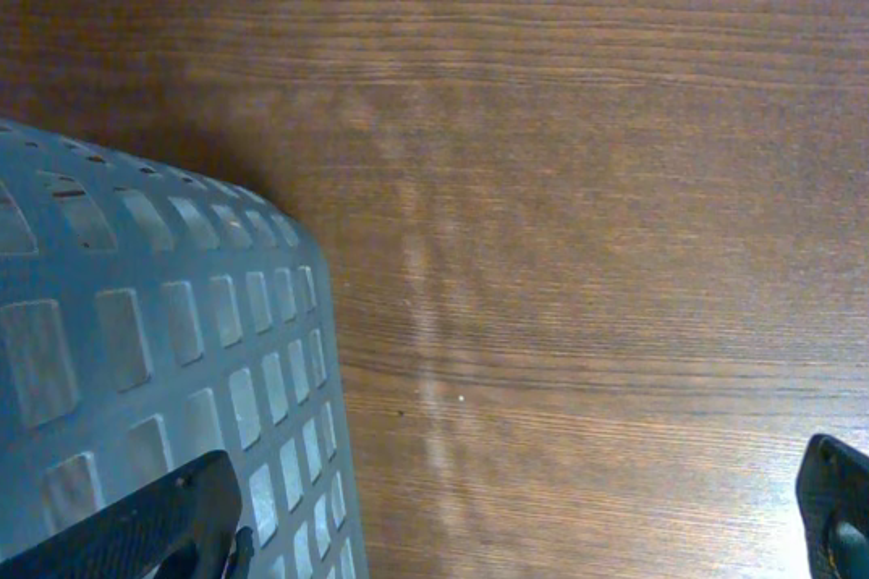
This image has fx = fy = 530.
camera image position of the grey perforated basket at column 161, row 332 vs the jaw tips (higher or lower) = higher
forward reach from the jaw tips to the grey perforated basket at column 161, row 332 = 60 millimetres
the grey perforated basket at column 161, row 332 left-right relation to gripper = left
